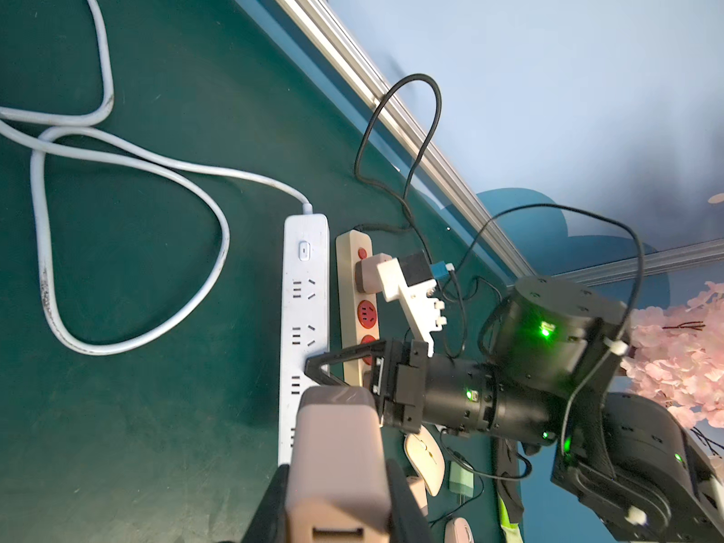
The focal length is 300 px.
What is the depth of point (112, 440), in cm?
22.9
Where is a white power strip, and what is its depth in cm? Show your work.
Position in the image: (306, 229)
Edges: (280, 339), (327, 340)
Size in the image = √((327 - 280)² + (340 - 339)²) = 47 px
Real size ≈ 4.2 cm
Distance = focal length · real size / size in the image = 300 · 4.2 / 47 = 26.8 cm
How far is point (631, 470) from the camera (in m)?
0.20
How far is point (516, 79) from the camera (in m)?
0.43
